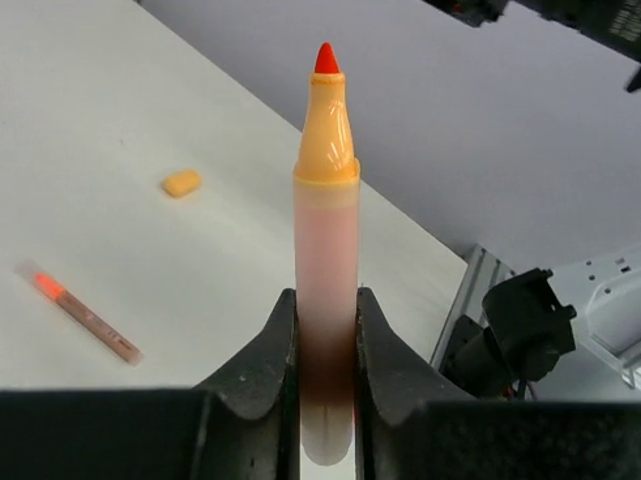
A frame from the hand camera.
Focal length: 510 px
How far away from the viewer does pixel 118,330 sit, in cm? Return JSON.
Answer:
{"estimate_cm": 41}
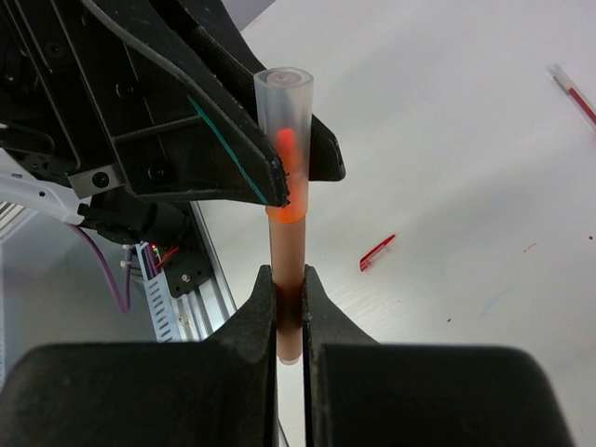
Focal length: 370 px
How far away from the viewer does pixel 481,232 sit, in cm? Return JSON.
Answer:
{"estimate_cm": 35}
